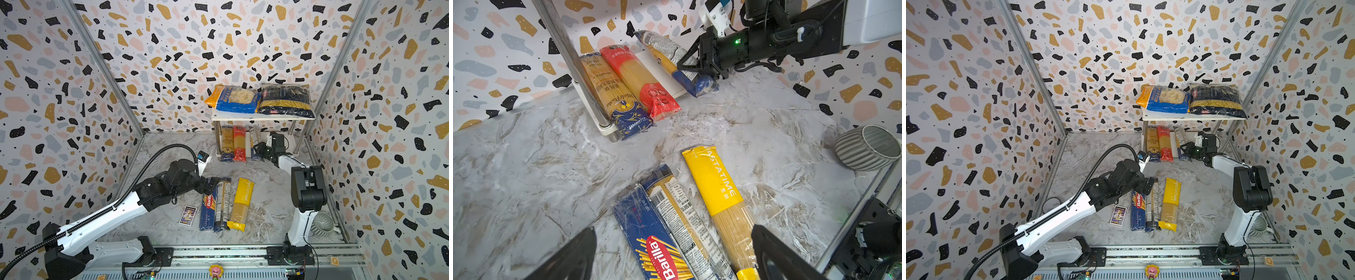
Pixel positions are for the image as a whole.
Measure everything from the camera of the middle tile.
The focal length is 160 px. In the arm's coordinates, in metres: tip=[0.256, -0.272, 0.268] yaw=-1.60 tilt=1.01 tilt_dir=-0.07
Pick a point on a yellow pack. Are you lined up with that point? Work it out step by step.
Yellow pack: at (715, 181)
Spot straight below the gripper: (666, 246)
Offset right in the picture ≈ 0.105 m
Offset up in the picture ≈ 0.112 m
Picture right, in the arm's axes = (cos(yaw), sin(yaw)) = (cos(-1.60), sin(-1.60)) = (-0.029, -1.000)
Picture up, in the arm's axes = (-sin(yaw), cos(yaw)) = (1.000, -0.029)
Move = offset right · picture right + offset up · picture up = 0.105 · (-0.029, -1.000) + 0.112 · (1.000, -0.029) = (0.109, -0.108) m
Goal = tip + move = (0.256, -0.272) + (0.109, -0.108) = (0.365, -0.380) m
Length of the move = √(0.109² + (-0.108)²) = 0.153 m
Lined up (within 0.02 m)? 0.153 ≥ 0.02, so no
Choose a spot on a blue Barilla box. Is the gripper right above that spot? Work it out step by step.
Blue Barilla box: at (647, 232)
Spot straight below the gripper: (666, 246)
Offset right in the picture ≈ -0.037 m
Offset up in the picture ≈ 0.021 m
Picture right, in the arm's axes = (cos(yaw), sin(yaw)) = (cos(-1.60), sin(-1.60)) = (-0.029, -1.000)
Picture up, in the arm's axes = (-sin(yaw), cos(yaw)) = (1.000, -0.029)
Move = offset right · picture right + offset up · picture up = -0.037 · (-0.029, -1.000) + 0.021 · (1.000, -0.029) = (0.022, 0.036) m
Goal = tip + move = (0.256, -0.272) + (0.022, 0.036) = (0.278, -0.236) m
Length of the move = √(0.022² + 0.036²) = 0.042 m
Lined up (within 0.02 m)? 0.042 ≥ 0.02, so no
